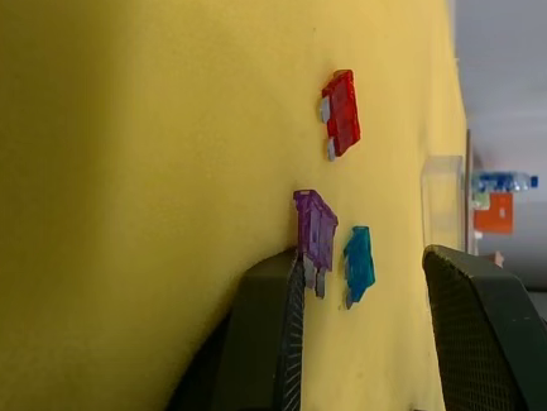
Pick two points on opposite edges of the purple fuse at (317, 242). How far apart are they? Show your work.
Real size ≈ 2.5 cm
Endpoints: (314, 190), (322, 296)
Apparent size = √((322 - 314)² + (296 - 190)²) = 106 px
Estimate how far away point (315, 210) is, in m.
0.11
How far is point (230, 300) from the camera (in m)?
0.08
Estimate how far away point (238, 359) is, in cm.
6.6
